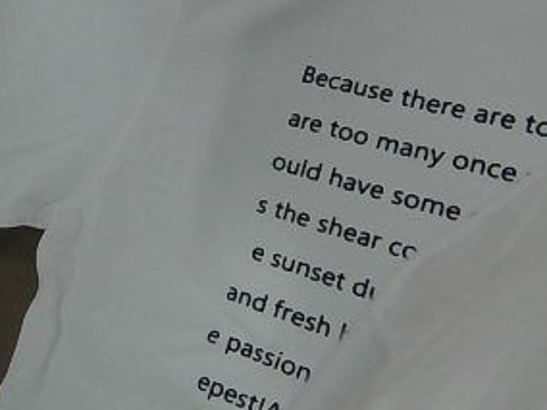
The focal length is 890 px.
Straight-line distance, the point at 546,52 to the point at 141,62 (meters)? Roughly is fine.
0.20 m.
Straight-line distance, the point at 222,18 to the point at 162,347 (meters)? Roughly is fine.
0.17 m.
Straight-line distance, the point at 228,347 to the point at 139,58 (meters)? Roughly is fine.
0.16 m.
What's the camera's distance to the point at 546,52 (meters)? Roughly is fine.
0.41 m.
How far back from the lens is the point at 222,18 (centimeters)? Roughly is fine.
46 cm.
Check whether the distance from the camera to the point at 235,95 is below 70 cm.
Yep.
